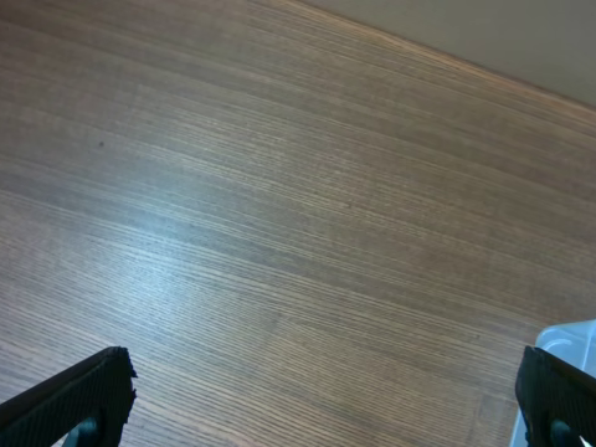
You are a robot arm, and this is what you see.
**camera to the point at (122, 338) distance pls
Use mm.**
307 mm

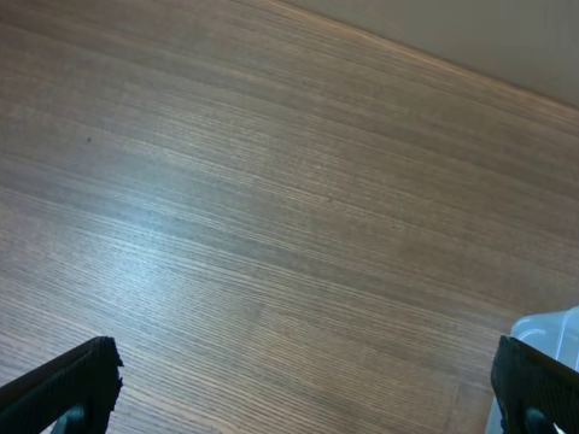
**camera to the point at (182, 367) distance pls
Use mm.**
296 mm

